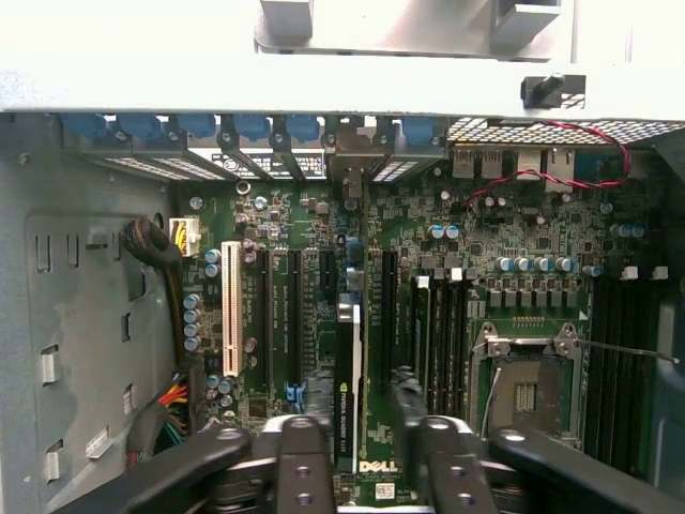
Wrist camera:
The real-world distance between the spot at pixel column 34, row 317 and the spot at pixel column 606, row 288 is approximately thirty-two centimetres.
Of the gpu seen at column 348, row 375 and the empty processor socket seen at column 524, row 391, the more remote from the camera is the empty processor socket.
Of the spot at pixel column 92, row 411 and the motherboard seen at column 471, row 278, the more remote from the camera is the motherboard seen at column 471, row 278.
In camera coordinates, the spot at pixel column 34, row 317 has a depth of fifteen centimetres.
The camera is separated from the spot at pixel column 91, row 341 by nineteen centimetres.
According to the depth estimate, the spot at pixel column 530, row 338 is twenty-eight centimetres from the camera.
